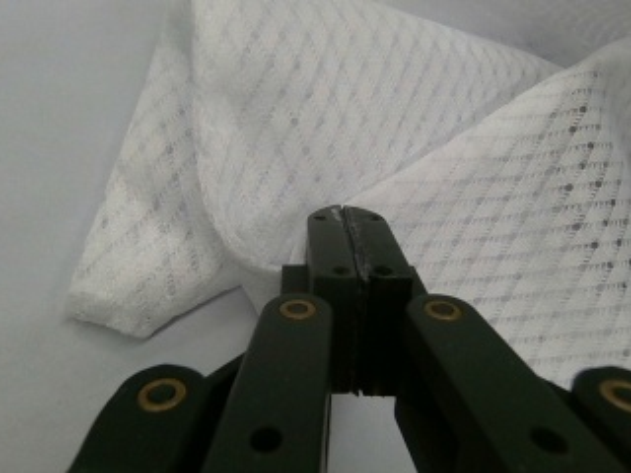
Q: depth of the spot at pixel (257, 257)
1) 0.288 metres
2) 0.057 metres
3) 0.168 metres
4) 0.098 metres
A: 4
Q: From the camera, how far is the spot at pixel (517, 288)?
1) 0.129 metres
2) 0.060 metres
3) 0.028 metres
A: 1
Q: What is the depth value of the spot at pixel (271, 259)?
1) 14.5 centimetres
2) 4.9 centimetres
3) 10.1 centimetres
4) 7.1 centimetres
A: 3
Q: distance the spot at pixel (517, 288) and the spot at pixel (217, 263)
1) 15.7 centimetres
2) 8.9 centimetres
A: 2
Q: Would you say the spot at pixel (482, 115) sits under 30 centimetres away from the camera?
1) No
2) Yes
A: 2
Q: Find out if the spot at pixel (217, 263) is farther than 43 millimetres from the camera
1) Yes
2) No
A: 1
